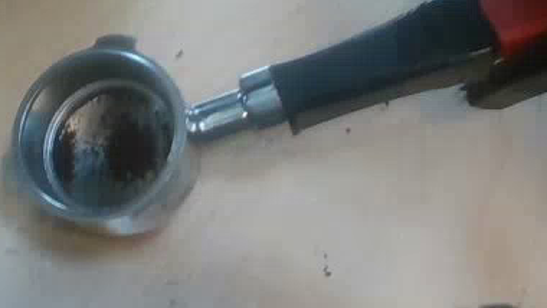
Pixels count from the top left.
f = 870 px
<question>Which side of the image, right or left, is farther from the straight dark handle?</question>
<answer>Left</answer>
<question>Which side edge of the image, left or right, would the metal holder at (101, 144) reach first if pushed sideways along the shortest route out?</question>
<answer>Left</answer>
